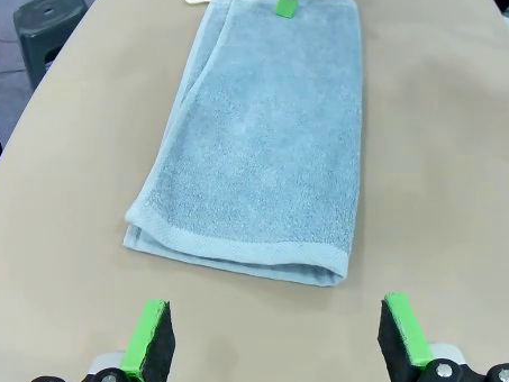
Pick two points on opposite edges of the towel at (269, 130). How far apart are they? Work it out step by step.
Physical span ≈ 17.4 cm
Edges: (171, 114), (360, 146)
Span in the image = √((360 - 171)² + (146 - 114)²) = 192 px
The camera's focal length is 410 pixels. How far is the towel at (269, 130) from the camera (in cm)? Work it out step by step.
Distance = focal length × physical span / span in the image = 410 × 17.4 / 192 = 37.2 cm
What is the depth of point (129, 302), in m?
0.269
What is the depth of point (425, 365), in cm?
9.8
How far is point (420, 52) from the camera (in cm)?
45.0
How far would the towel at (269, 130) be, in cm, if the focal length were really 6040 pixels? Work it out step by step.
Distance = focal length × physical span / span in the image = 6040 × 17.4 / 192 = 547.4 cm
